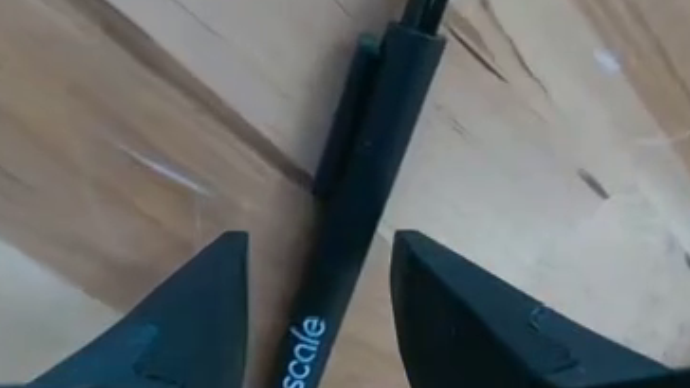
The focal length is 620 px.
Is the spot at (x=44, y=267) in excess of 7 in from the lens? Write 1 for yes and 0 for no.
0
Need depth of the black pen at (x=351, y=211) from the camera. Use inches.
4.4
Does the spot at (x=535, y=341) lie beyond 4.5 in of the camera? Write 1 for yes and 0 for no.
0
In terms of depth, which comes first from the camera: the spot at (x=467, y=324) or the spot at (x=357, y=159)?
spot at (x=467, y=324)
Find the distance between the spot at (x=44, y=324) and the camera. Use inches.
4.4
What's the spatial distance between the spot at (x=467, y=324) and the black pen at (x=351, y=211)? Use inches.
1.6
